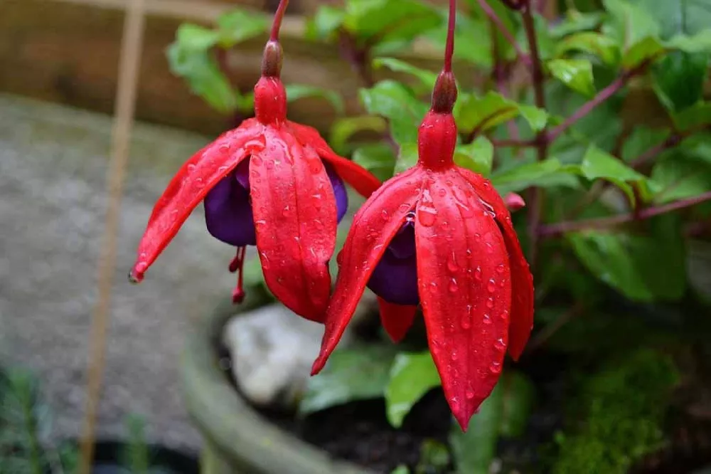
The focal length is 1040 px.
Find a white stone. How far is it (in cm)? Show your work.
Pixel: (276, 351)
Edge pixels: (235, 378), (370, 293)
Size in the image = sqrt((370 - 235)**2 + (378 - 293)**2) = 160 px
Actual size ~ 4.3 cm
Distance from the camera = focal length * actual size / size in the image = 1040 * 4.3 / 160 = 27.9 cm
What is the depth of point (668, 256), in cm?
25.8
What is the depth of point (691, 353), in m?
0.286
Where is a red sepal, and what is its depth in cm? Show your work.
Pixel: (461, 291)
Edge pixels: (451, 169), (466, 428)
Size in the image = sqrt((466 - 451)**2 + (428 - 169)**2) = 259 px
Actual size ~ 3.9 cm
Distance from the camera = focal length * actual size / size in the image = 1040 * 3.9 / 259 = 15.7 cm
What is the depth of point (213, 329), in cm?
29.5
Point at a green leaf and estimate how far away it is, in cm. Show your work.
Pixel: (635, 262)
Edge pixels: (568, 239), (685, 275)
Size in the image = sqrt((685 - 568)**2 + (275 - 239)**2) = 122 px
Actual size ~ 3.0 cm
Distance from the camera = focal length * actual size / size in the image = 1040 * 3.0 / 122 = 25.6 cm
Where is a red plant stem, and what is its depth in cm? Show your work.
Pixel: (595, 101)
Edge pixels: (546, 140), (648, 60)
Size in the image = sqrt((648 - 546)**2 + (140 - 60)**2) = 130 px
Actual size ~ 2.8 cm
Distance from the camera = focal length * actual size / size in the image = 1040 * 2.8 / 130 = 22.4 cm
